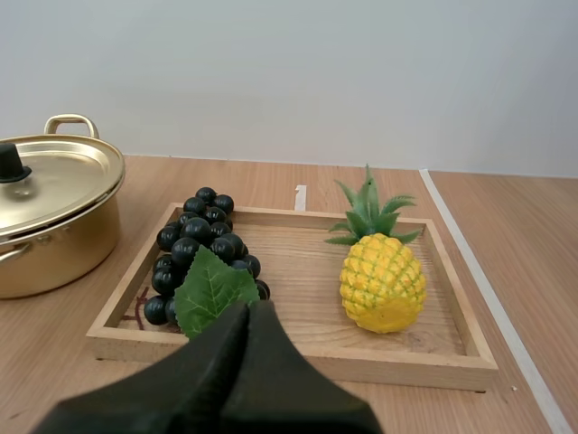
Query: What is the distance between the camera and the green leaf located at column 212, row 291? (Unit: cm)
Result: about 22.1 centimetres
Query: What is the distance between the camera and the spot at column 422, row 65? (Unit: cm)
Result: about 40.3 centimetres
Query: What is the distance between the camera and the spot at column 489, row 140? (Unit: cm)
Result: about 45.1 centimetres
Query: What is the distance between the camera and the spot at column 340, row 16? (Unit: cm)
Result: about 37.9 centimetres
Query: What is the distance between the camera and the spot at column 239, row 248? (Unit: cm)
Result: about 26.3 centimetres
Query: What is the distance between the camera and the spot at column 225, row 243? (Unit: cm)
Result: about 25.1 centimetres
